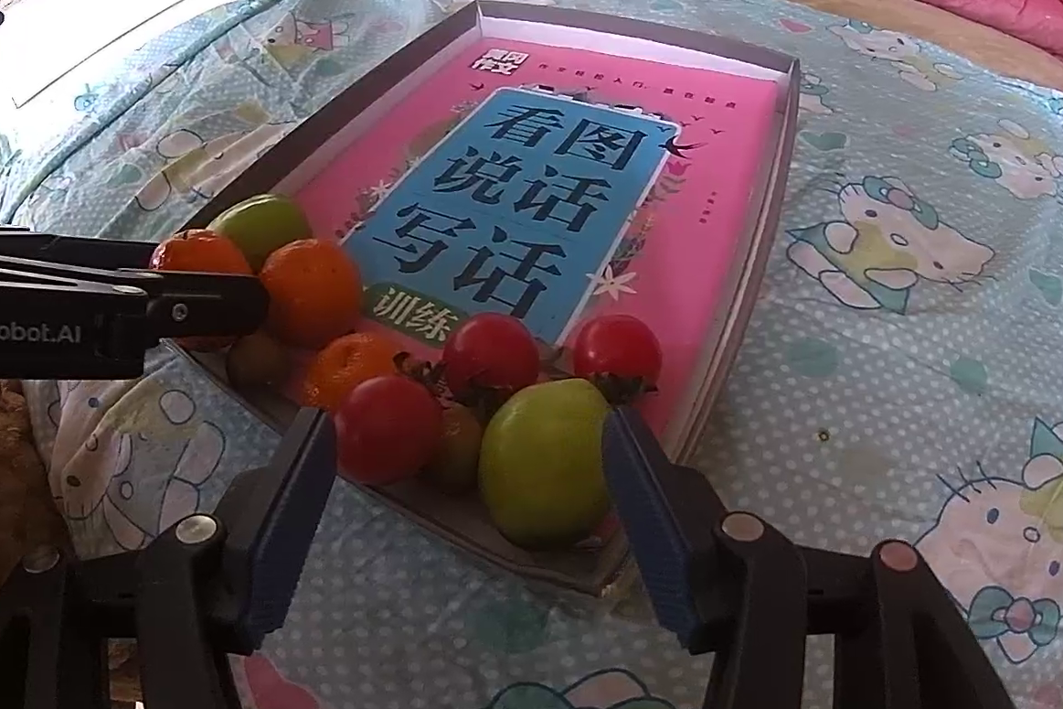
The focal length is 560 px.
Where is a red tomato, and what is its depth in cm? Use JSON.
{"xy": [390, 426], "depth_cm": 13.7}
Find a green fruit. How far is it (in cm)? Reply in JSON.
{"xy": [543, 485], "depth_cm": 12.9}
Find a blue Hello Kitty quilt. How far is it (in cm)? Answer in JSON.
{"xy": [421, 687], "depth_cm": 12.8}
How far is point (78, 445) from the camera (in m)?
0.199
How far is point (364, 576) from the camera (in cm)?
15.4
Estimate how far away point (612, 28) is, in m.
0.329
